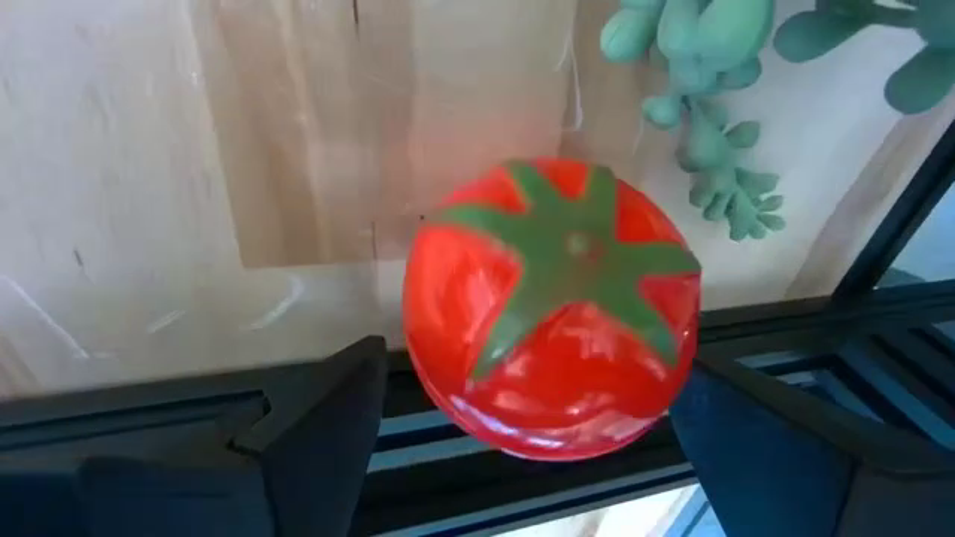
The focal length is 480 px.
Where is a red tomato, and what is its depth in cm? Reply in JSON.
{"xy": [552, 305], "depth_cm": 7.4}
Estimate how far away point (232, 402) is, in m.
0.122
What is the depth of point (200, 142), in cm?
10.0
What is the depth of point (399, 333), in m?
0.140
